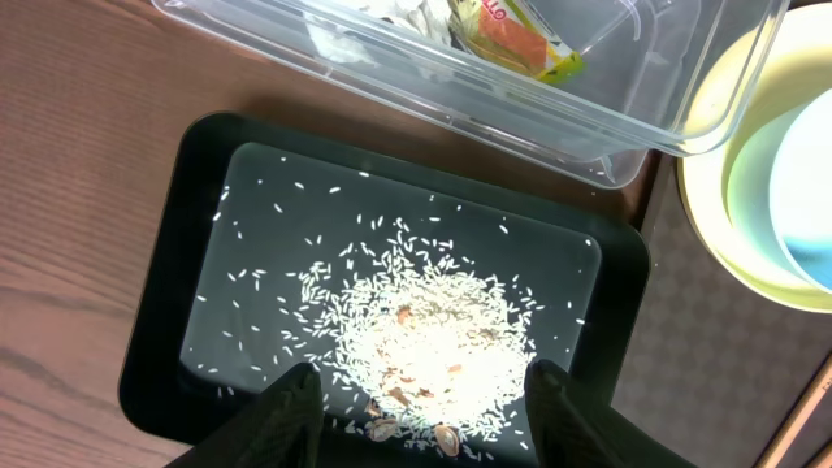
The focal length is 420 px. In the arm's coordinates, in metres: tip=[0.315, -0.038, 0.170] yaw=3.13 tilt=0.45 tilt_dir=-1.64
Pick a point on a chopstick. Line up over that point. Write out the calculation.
Chopstick: pixel (796, 421)
Going straight down, the gripper lands at: (408, 285)
Offset right in the picture ≈ 0.254 m
Offset up in the picture ≈ -0.086 m
Picture right, in the arm's axes = (cos(yaw), sin(yaw)) = (cos(3.13), sin(3.13)) = (-1.000, 0.012)
Picture up, in the arm's axes = (-sin(yaw), cos(yaw)) = (-0.012, -1.000)
Move = offset right * picture right + offset up * picture up = 0.254 * (-1.000, 0.012) + (-0.086) * (-0.012, -1.000) = (-0.253, 0.089) m
Target = tip + move = (0.315, -0.038) + (-0.253, 0.089) = (0.062, 0.051) m
Distance to move = sqrt((-0.253)^2 + 0.089^2) = 0.268 m
Lined up to begin with (within 0.02 m)? 0.268 >= 0.02, so no
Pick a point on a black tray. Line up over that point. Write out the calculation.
Black tray: pixel (585, 252)
Going straight down, the gripper lands at: (408, 285)
Offset right in the picture ≈ 0.114 m
Offset up in the picture ≈ 0.022 m
Picture right, in the arm's axes = (cos(yaw), sin(yaw)) = (cos(3.13), sin(3.13)) = (-1.000, 0.012)
Picture up, in the arm's axes = (-sin(yaw), cos(yaw)) = (-0.012, -1.000)
Move = offset right * picture right + offset up * picture up = 0.114 * (-1.000, 0.012) + 0.022 * (-0.012, -1.000) = (-0.114, -0.021) m
Target = tip + move = (0.315, -0.038) + (-0.114, -0.021) = (0.201, -0.059) m
Distance to move = sqrt((-0.114)^2 + (-0.021)^2) = 0.116 m
Lined up to begin with (within 0.02 m)? 0.116 >= 0.02, so no
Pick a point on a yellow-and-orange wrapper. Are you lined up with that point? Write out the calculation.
Yellow-and-orange wrapper: pixel (501, 27)
Going straight down, the gripper lands at: (408, 285)
Offset right in the picture ≈ 0.053 m
Offset up in the picture ≈ 0.158 m
Picture right, in the arm's axes = (cos(yaw), sin(yaw)) = (cos(3.13), sin(3.13)) = (-1.000, 0.012)
Picture up, in the arm's axes = (-sin(yaw), cos(yaw)) = (-0.012, -1.000)
Move = offset right * picture right + offset up * picture up = 0.053 * (-1.000, 0.012) + 0.158 * (-0.012, -1.000) = (-0.055, -0.157) m
Target = tip + move = (0.315, -0.038) + (-0.055, -0.157) = (0.260, -0.195) m
Distance to move = sqrt((-0.055)^2 + (-0.157)^2) = 0.166 m
Lined up (within 0.02 m)? 0.166 >= 0.02, so no
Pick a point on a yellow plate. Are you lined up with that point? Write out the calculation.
Yellow plate: pixel (796, 78)
Going straight down, the gripper lands at: (408, 285)
Offset right in the picture ≈ 0.241 m
Offset up in the picture ≈ 0.135 m
Picture right, in the arm's axes = (cos(yaw), sin(yaw)) = (cos(3.13), sin(3.13)) = (-1.000, 0.012)
Picture up, in the arm's axes = (-sin(yaw), cos(yaw)) = (-0.012, -1.000)
Move = offset right * picture right + offset up * picture up = 0.241 * (-1.000, 0.012) + 0.135 * (-0.012, -1.000) = (-0.243, -0.132) m
Target = tip + move = (0.315, -0.038) + (-0.243, -0.132) = (0.072, -0.170) m
Distance to move = sqrt((-0.243)^2 + (-0.132)^2) = 0.277 m
Lined up (within 0.02 m)? 0.277 >= 0.02, so no
